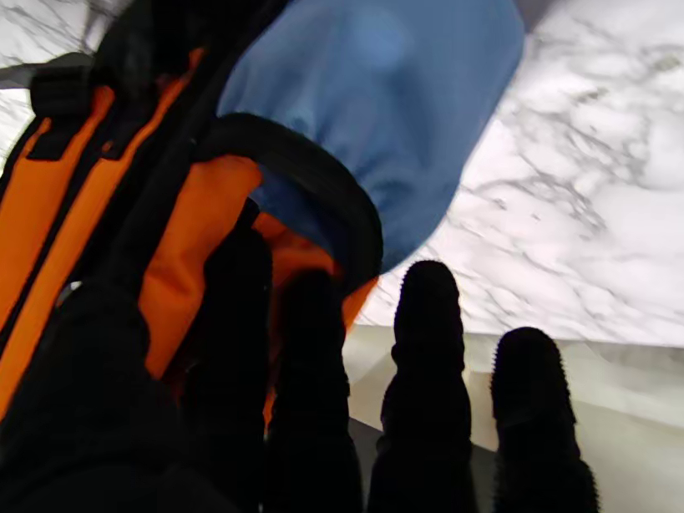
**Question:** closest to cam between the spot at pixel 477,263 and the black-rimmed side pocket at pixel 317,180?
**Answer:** The black-rimmed side pocket at pixel 317,180

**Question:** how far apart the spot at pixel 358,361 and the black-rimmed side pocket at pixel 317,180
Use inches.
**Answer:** 32.5 inches

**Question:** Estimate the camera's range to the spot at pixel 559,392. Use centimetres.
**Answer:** 11.6 centimetres

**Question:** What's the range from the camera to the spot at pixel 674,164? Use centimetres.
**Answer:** 22.7 centimetres

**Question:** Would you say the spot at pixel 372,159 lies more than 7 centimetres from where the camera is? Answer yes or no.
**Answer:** Yes

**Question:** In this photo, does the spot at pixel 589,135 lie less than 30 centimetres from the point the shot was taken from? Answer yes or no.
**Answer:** Yes

